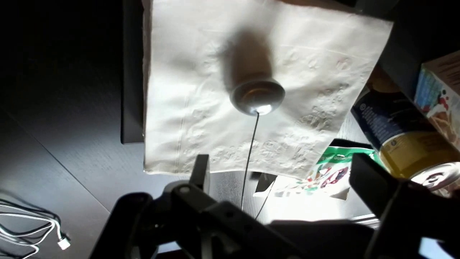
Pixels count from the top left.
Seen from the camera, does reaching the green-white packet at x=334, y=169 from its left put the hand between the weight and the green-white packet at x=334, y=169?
Yes.
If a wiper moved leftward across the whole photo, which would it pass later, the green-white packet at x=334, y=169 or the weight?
The weight.
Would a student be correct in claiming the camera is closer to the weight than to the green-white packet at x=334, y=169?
Yes.
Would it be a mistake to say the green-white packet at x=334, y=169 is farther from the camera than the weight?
No.
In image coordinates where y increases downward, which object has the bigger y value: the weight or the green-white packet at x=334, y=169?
The green-white packet.
